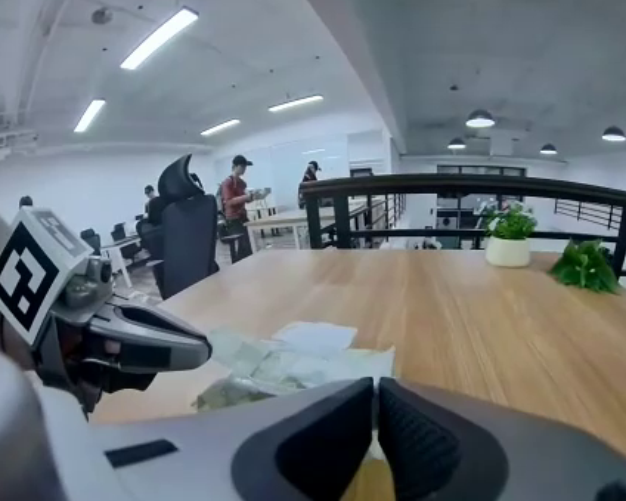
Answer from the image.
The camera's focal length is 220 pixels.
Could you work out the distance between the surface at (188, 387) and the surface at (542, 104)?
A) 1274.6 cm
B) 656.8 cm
B
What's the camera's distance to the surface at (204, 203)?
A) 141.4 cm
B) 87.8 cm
B
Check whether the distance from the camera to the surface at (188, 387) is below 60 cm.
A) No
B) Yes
B
